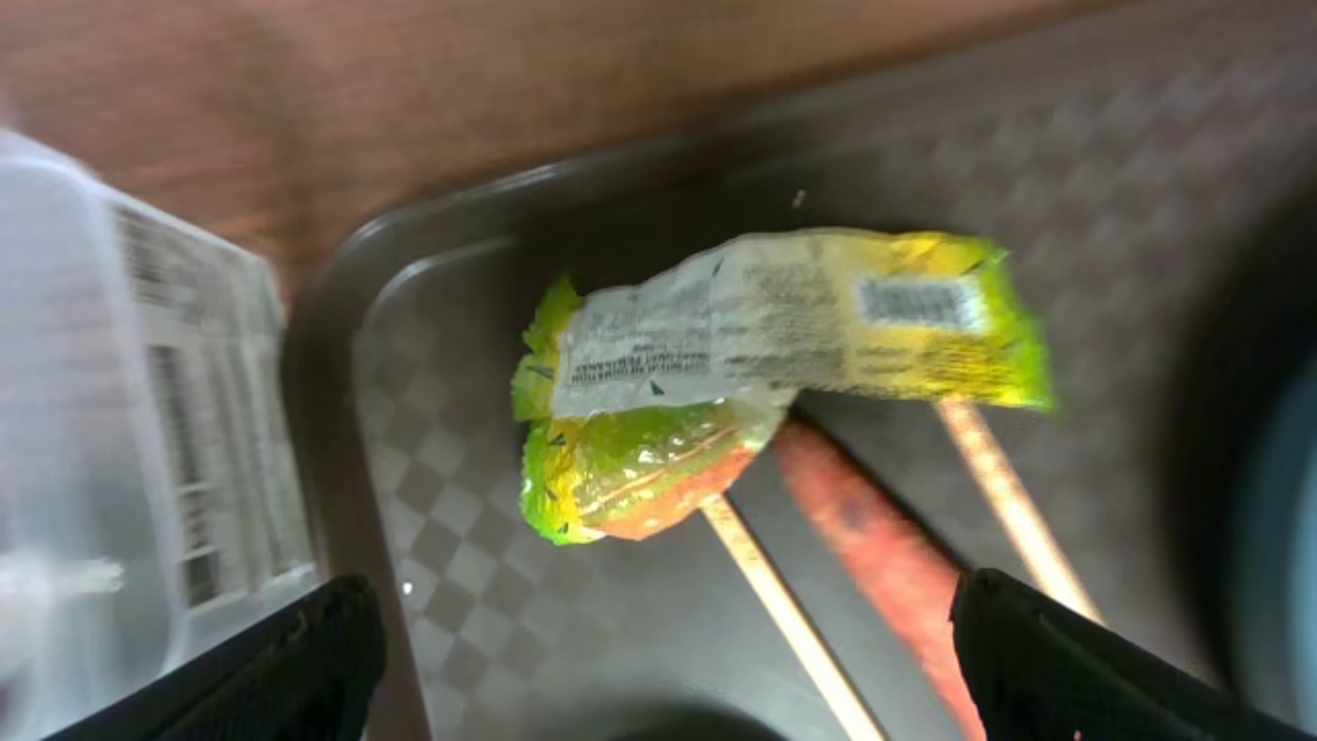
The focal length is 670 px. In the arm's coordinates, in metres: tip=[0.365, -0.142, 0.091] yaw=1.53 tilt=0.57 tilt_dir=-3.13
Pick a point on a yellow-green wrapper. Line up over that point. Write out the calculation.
Yellow-green wrapper: at (772, 350)
Where the gripper would land: (671, 528)
Gap right in the picture ≈ 0.023 m
Gap up in the picture ≈ 0.045 m
Picture right, in the arm's axes = (cos(yaw), sin(yaw)) = (cos(1.53), sin(1.53)) = (0.041, 0.999)
Picture up, in the arm's axes = (-sin(yaw), cos(yaw)) = (-0.999, 0.041)
Move = gap right × picture right + gap up × picture up = 0.023 × (0.041, 0.999) + 0.045 × (-0.999, 0.041) = (-0.044, 0.025) m
Goal = tip + move = (0.365, -0.142) + (-0.044, 0.025) = (0.321, -0.117) m
Length of the move = √((-0.044)² + 0.025²) = 0.051 m
Lined up before moving (within 0.02 m)? 0.051 ≥ 0.02, so no
